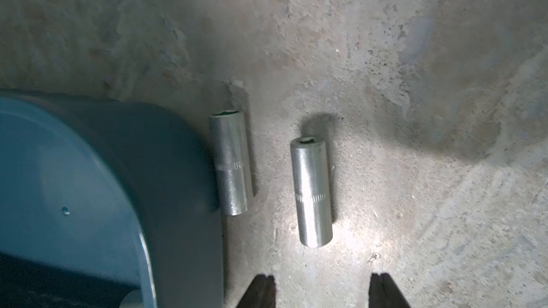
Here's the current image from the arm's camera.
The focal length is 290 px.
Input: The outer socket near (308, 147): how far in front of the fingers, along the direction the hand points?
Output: Around 4.7 cm.
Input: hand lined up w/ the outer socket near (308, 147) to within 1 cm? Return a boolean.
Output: False
